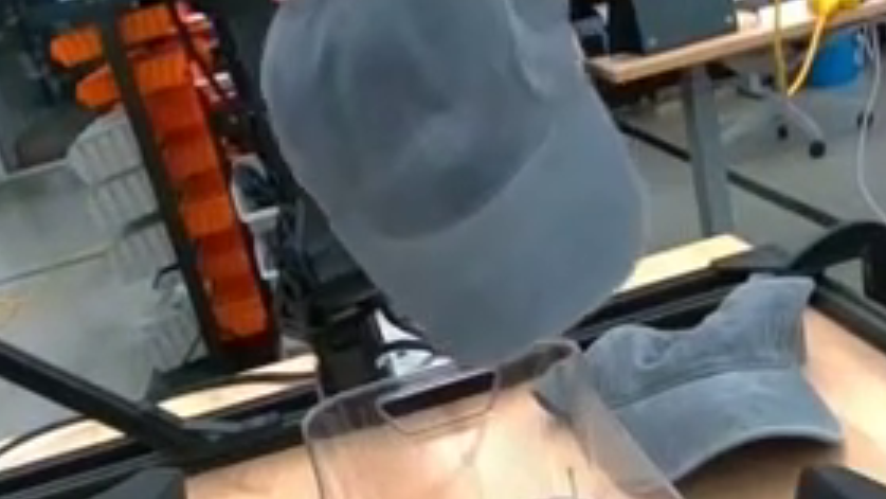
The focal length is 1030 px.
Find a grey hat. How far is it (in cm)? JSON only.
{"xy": [709, 392], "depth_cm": 63.7}
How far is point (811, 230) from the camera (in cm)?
318.3
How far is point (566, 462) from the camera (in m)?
0.70
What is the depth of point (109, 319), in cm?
397.3
